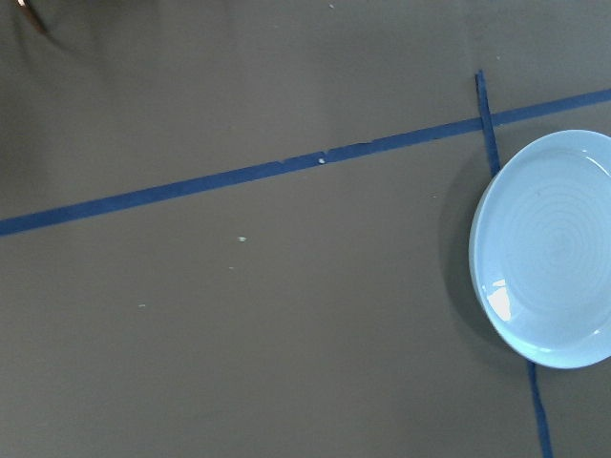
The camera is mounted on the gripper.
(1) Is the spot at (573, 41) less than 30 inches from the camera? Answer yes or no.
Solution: Yes
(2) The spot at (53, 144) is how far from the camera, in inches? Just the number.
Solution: 10.9
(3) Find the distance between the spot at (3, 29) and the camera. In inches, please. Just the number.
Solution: 10.6
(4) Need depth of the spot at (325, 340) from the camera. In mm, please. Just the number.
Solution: 317
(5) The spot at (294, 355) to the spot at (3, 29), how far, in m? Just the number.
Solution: 0.278
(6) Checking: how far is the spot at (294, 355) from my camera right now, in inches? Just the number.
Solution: 12.3
